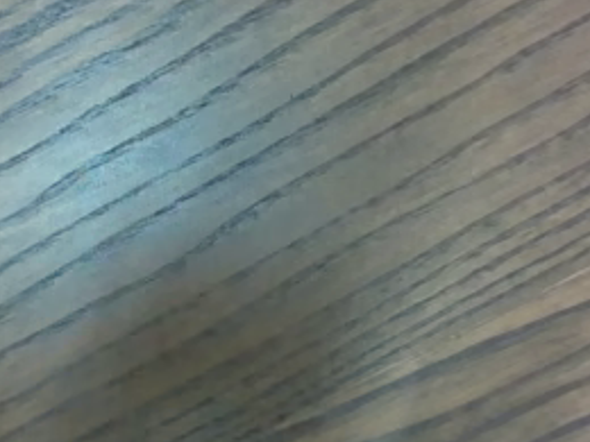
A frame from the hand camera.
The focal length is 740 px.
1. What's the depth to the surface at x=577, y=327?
Roughly 7.5 inches.
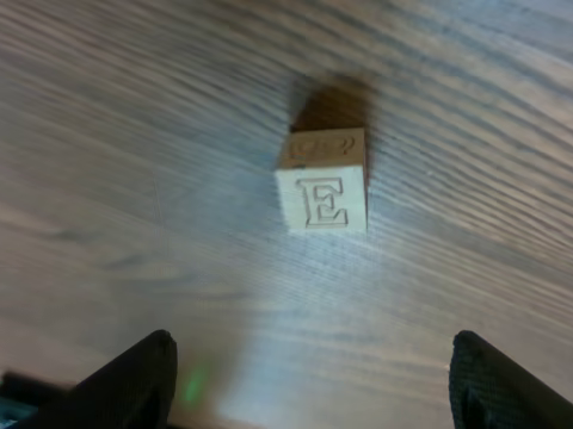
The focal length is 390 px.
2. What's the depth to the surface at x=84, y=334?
Roughly 10.9 inches.
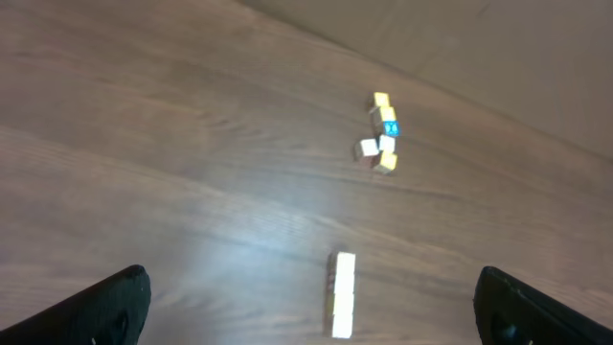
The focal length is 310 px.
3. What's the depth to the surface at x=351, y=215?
Roughly 21.9 inches.
